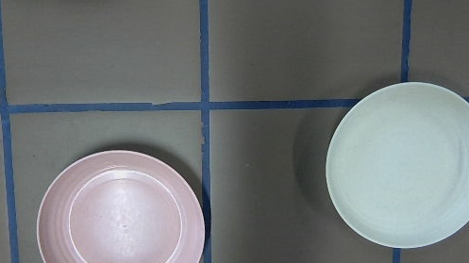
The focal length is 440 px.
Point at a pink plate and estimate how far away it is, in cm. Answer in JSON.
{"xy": [119, 209], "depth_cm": 54.7}
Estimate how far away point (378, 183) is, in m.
0.542
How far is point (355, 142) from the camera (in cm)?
53.5
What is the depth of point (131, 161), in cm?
53.2
